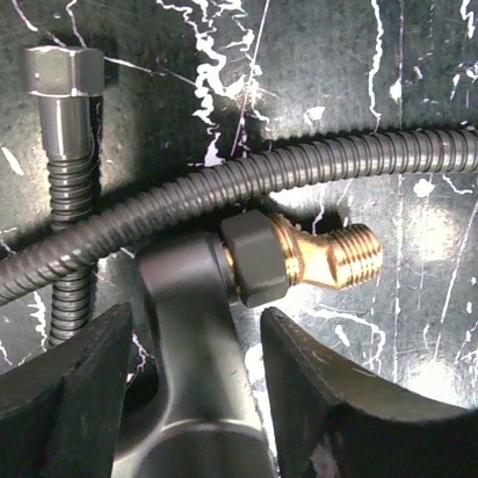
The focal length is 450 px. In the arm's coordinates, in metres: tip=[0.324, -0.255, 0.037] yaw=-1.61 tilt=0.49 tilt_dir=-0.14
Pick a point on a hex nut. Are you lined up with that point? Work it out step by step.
Hex nut: at (58, 72)
Spot straight below the gripper: (195, 315)
Offset right in the picture: about -0.037 m
Offset up in the picture: about 0.075 m
Picture right, in the arm's axes = (cos(yaw), sin(yaw)) = (cos(-1.61), sin(-1.61)) = (-0.039, -0.999)
Picture up, in the arm's axes = (-sin(yaw), cos(yaw)) = (0.999, -0.039)
Move = offset right * picture right + offset up * picture up = -0.037 * (-0.039, -0.999) + 0.075 * (0.999, -0.039) = (0.076, 0.034) m
New position = tip + move = (0.324, -0.255) + (0.076, 0.034) = (0.400, -0.221) m
Distance to move = sqrt(0.076^2 + 0.034^2) = 0.083 m
Lined up (within 0.02 m)? 0.083 >= 0.02, so no
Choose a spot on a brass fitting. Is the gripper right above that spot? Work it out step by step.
Brass fitting: at (337, 259)
Spot straight below the gripper: (195, 315)
Offset right in the picture: about 0.045 m
Offset up in the picture: about 0.021 m
Picture right, in the arm's axes = (cos(yaw), sin(yaw)) = (cos(-1.61), sin(-1.61)) = (-0.039, -0.999)
Picture up, in the arm's axes = (-sin(yaw), cos(yaw)) = (0.999, -0.039)
Move = offset right * picture right + offset up * picture up = 0.045 * (-0.039, -0.999) + 0.021 * (0.999, -0.039) = (0.019, -0.046) m
New position = tip + move = (0.324, -0.255) + (0.019, -0.046) = (0.343, -0.301) m
Distance to move = sqrt(0.019^2 + (-0.046)^2) = 0.050 m
Lined up (within 0.02 m)? 0.050 >= 0.02, so no
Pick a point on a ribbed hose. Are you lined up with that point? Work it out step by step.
Ribbed hose: at (208, 189)
Spot straight below the gripper: (195, 315)
Offset right in the picture: about 0.004 m
Offset up in the picture: about 0.041 m
Picture right, in the arm's axes = (cos(yaw), sin(yaw)) = (cos(-1.61), sin(-1.61)) = (-0.039, -0.999)
Picture up, in the arm's axes = (-sin(yaw), cos(yaw)) = (0.999, -0.039)
Move = offset right * picture right + offset up * picture up = 0.004 * (-0.039, -0.999) + 0.041 * (0.999, -0.039) = (0.041, -0.006) m
New position = tip + move = (0.324, -0.255) + (0.041, -0.006) = (0.365, -0.261) m
Distance to move = sqrt(0.041^2 + (-0.006)^2) = 0.041 m
Lined up (within 0.02 m)? 0.041 >= 0.02, so no
